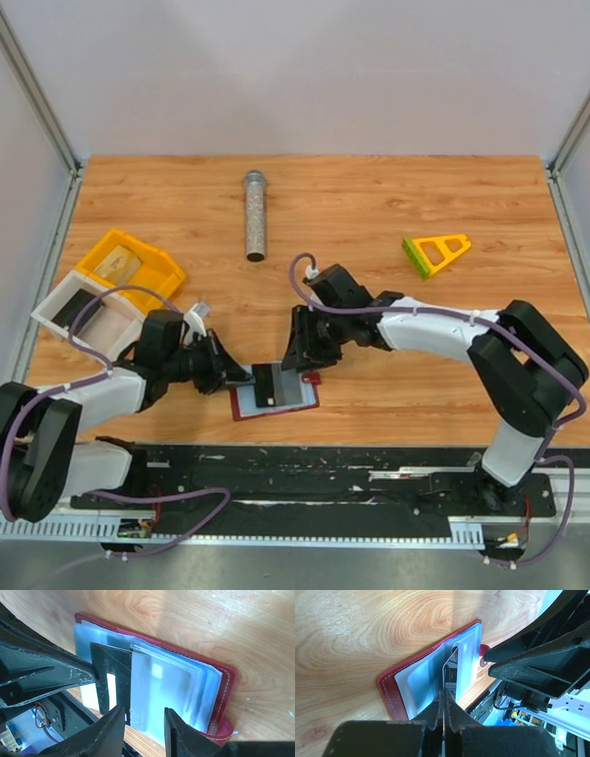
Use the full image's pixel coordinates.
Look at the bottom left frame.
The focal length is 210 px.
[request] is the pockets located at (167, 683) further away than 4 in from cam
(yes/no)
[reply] yes
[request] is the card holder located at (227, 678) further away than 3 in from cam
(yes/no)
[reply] yes
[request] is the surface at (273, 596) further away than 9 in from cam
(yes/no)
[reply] no
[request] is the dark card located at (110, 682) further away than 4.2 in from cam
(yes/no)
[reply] yes
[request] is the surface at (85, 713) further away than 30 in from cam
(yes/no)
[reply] no
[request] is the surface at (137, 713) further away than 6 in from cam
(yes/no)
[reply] yes
